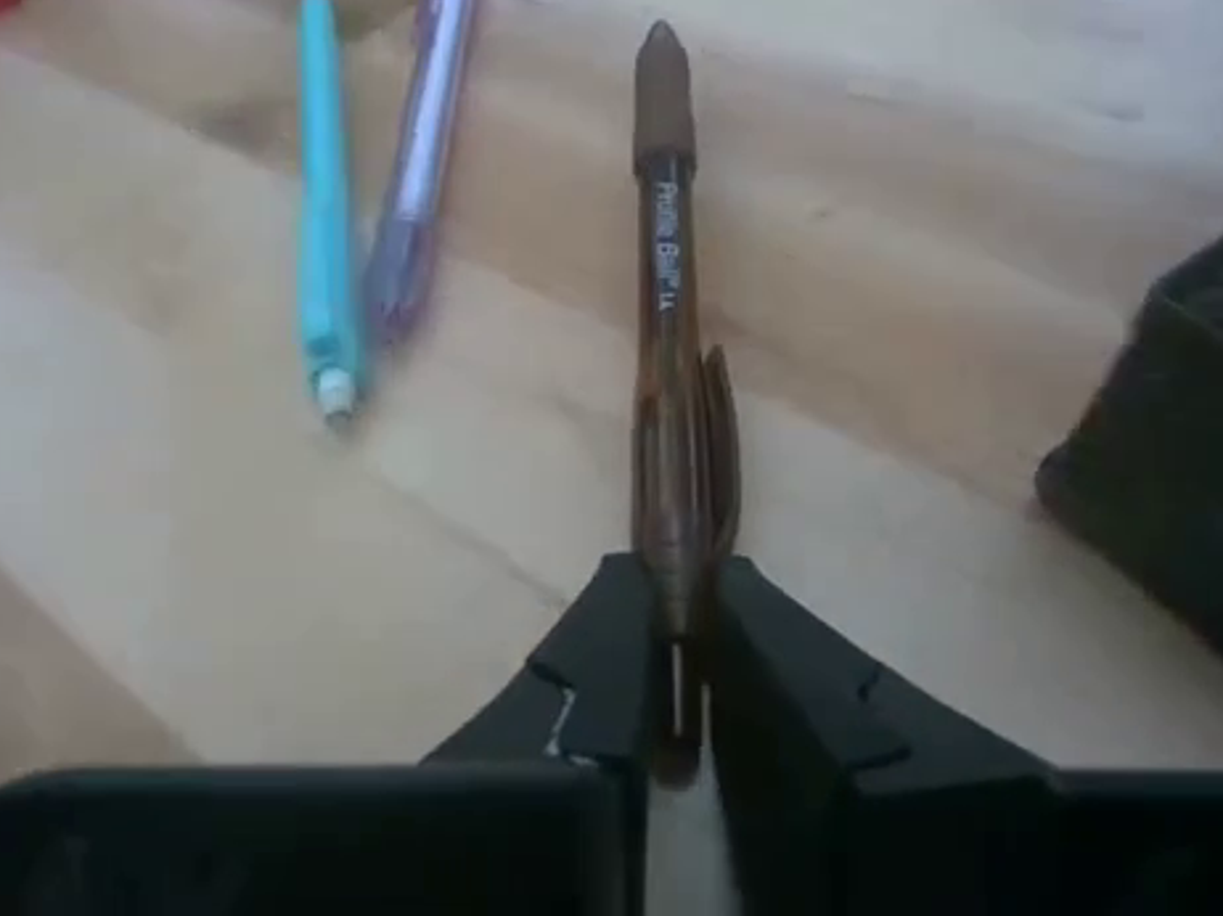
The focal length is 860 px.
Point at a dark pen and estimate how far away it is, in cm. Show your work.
Pixel: (668, 361)
Edge pixels: (634, 403), (731, 403)
Apparent size = 731 - 634 = 97 px
Real size: about 1.4 cm
Depth = focal length * real size / apparent size = 860 * 1.4 / 97 = 12.4 cm
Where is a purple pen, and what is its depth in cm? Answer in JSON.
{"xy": [419, 144], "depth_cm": 16.3}
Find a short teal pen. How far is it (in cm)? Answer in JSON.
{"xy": [318, 189], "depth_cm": 15.5}
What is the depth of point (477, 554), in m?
0.120
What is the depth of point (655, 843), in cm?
9.5
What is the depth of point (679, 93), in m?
0.151
